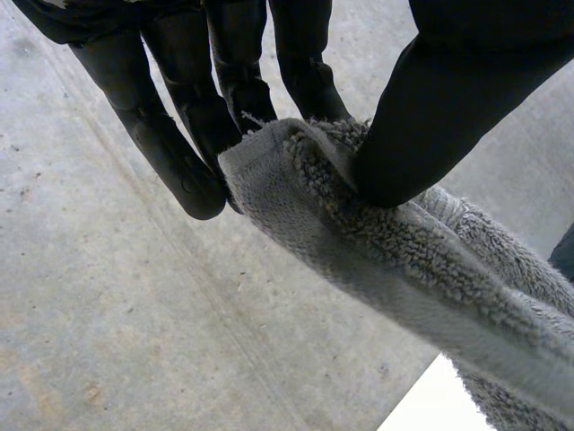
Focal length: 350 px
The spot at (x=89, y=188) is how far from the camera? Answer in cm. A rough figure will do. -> 64 cm.
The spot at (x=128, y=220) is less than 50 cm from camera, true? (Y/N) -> N.
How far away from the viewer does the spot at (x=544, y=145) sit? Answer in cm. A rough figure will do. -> 104 cm.
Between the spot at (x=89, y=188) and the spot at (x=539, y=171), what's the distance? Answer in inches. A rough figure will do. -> 46 in.
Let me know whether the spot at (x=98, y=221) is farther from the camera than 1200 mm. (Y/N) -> N.
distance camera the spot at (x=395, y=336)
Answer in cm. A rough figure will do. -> 78 cm.
